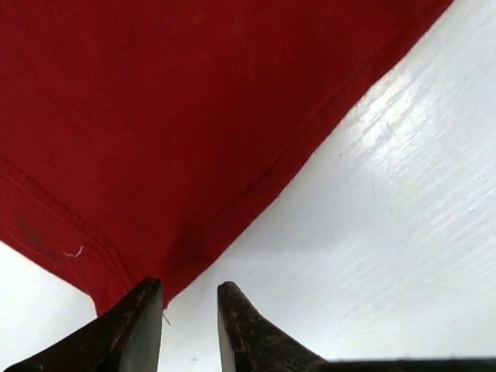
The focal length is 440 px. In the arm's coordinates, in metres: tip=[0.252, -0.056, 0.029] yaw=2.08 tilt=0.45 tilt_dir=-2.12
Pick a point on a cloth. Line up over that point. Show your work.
Cloth: pixel (110, 113)
Going straight down, the gripper lands at: (199, 256)
Error right in the picture ~ -0.029 m
Error up in the picture ~ 0.053 m
Picture right, in the arm's axes = (cos(yaw), sin(yaw)) = (cos(2.08), sin(2.08)) = (-0.487, 0.873)
Picture up, in the arm's axes = (-sin(yaw), cos(yaw)) = (-0.873, -0.487)
Move = error right * picture right + error up * picture up = -0.029 * (-0.487, 0.873) + 0.053 * (-0.873, -0.487) = (-0.032, -0.051) m
Target = tip + move = (0.252, -0.056) + (-0.032, -0.051) = (0.220, -0.107) m
Length of the move = sqrt((-0.032)**2 + (-0.051)**2) = 0.060 m
Lined up before the move (within 0.02 m)? 0.060 >= 0.02, so no
